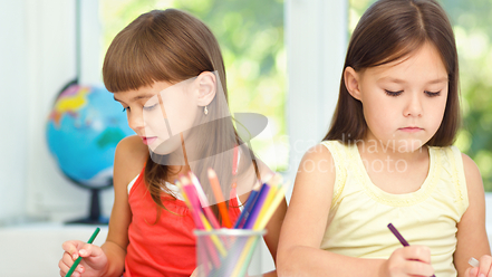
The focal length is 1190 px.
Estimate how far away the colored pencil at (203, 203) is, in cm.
166.1
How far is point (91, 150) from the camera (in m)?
2.521
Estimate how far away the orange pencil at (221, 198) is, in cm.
166.0
